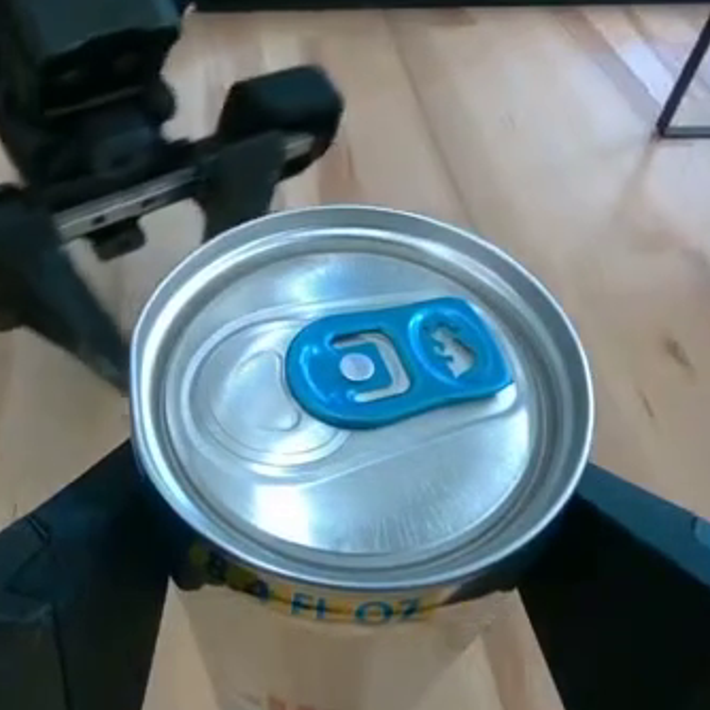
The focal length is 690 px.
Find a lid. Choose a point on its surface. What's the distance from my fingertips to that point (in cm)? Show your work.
Where the fingertips would meet: at (354, 475), depth ≈ 10.9 cm
Lid: at (364, 394), depth ≈ 8.5 cm
Forward = object depth - fingertip depth = 8.5 - 10.9 = -2.4 cm
Right of the fingertips ≈ -0.1 cm
Down from the fingertips ≈ -1.4 cm
Total distance = sqrt(forward^2 + right^2 + down^2) = sqrt((-2.4)^2 + (-0.1)^2 + (-1.4)^2) = 2.8 cm
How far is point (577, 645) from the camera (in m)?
0.082
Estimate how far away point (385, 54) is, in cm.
50.5
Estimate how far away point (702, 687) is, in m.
0.061
